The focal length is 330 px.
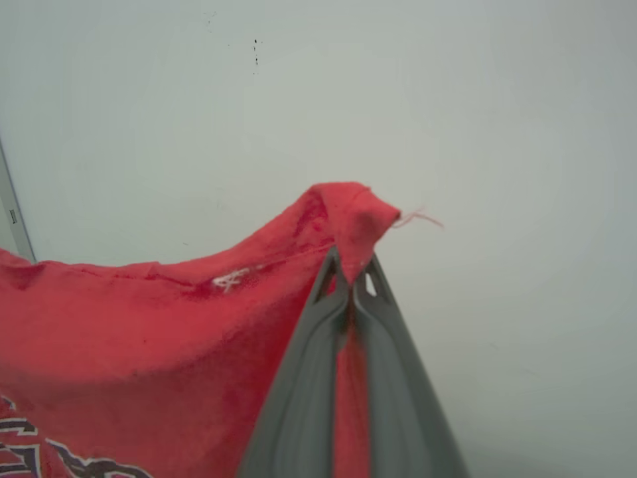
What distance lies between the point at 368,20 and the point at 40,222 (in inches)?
39.27

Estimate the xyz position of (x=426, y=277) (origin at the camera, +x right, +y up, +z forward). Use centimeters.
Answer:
(16.4, -5.8, 48.2)

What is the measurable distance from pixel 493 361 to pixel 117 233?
0.819 m

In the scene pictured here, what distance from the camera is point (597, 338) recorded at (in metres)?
0.396

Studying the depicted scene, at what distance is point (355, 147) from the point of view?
1.578 ft

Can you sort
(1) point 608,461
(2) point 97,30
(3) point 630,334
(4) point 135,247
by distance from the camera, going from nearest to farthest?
1. (3) point 630,334
2. (1) point 608,461
3. (2) point 97,30
4. (4) point 135,247

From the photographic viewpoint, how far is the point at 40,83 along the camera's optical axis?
2.478ft

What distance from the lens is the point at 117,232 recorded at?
783 mm

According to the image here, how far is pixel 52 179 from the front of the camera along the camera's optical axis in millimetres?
843

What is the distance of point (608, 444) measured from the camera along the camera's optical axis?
1.385 feet

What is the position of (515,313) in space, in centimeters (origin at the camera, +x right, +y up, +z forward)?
(28.0, -10.7, 43.7)

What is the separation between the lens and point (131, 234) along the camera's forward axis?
0.760 meters

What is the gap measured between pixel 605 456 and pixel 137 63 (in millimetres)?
1019

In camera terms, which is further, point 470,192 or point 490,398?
point 490,398

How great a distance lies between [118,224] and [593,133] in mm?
892

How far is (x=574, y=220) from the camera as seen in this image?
376mm

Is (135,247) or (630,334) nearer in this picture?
(630,334)

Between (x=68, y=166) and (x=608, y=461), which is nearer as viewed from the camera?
(x=608, y=461)

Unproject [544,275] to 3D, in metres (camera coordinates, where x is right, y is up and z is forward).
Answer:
(0.303, -0.049, 0.407)

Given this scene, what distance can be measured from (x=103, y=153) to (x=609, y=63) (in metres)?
0.885

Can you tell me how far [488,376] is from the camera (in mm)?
481

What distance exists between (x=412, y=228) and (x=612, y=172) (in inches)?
9.93

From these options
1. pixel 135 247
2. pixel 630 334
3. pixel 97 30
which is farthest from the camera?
pixel 135 247
